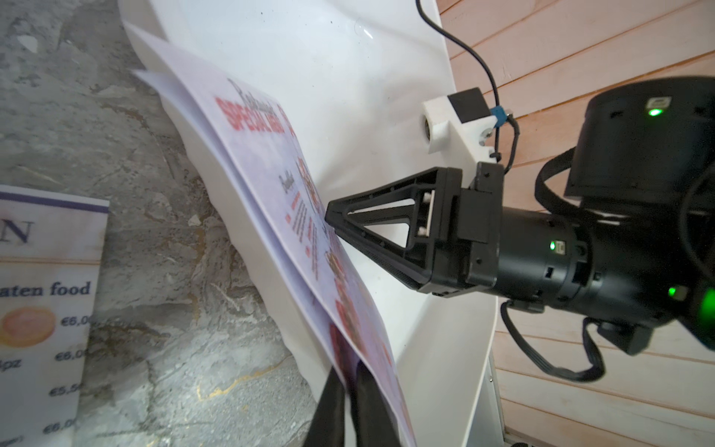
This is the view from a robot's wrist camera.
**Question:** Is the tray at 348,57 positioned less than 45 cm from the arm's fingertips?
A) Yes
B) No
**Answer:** A) Yes

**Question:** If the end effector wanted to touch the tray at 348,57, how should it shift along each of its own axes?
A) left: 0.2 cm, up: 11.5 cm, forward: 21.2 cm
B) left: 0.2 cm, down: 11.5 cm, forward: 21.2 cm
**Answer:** A) left: 0.2 cm, up: 11.5 cm, forward: 21.2 cm

